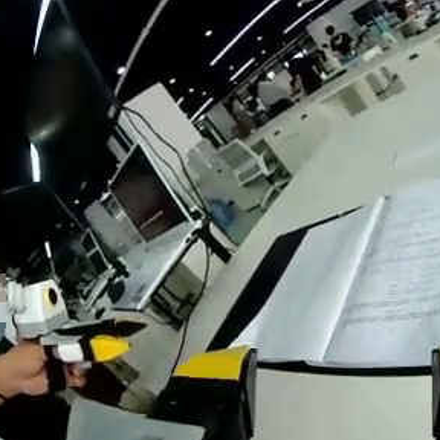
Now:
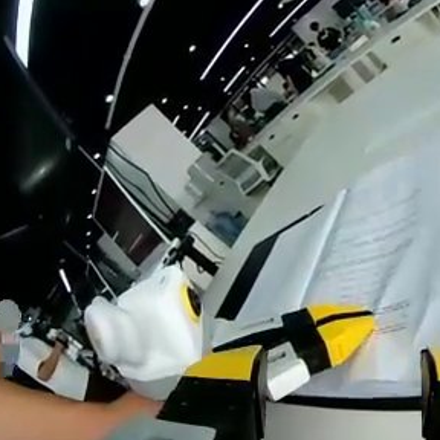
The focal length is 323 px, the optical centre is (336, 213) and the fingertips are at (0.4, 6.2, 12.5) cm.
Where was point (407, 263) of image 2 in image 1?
out of view
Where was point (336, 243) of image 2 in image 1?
[382, 242]
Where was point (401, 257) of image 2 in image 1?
out of view
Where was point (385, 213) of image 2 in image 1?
[430, 221]
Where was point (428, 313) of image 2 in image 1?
out of view
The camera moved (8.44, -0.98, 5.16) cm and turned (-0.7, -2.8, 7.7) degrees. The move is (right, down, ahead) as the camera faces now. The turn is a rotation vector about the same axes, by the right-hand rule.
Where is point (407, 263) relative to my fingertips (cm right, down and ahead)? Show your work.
Match in image 1: out of view, so can't triangulate
Depth by eye: about 25.9 cm
Right of the camera: about 5.8 cm
Down from the camera: about 4.2 cm
Offset = (right, down, depth) - fingertips = (5.8, 4.2, 25.9) - (0.4, 6.2, 12.5) = (5.4, -2.0, 13.4) cm
Is that point where the fingertips would close? no
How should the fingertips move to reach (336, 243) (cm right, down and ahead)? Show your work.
Match in image 1: (382, 242)
Lens distortion: small
With the camera's turn undone = (382, 242) rotated by (0.7, 2.8, -7.7) degrees = (401, 231)
Disparity in x = 401 - 336 = 65 px
Pixels from centre = 401 - 336 = 65 px
Depth = (focal length * move right - pixels from centre * move ahead) / disparity = (323 * 8.44 - 65 * 5.16) / 65 = (2726.12 - 335.4) / 65 = 2390.72 / 65 = 36.8 cm
Right of the camera = (x - centre x) * depth / focal length = (336 - 336) * 36.8 / 323 = 0.0 cm
Down from the camera = (y - centre y) * depth / focal length = (243 - 213) * 36.8 / 323 = 3.4 cm
Offset = (right, down, depth) - fingertips = (0.0, 3.4, 36.8) - (0.4, 6.2, 12.5) = (-0.4, -2.8, 24.3) cm
Is that point where the fingertips would close? no
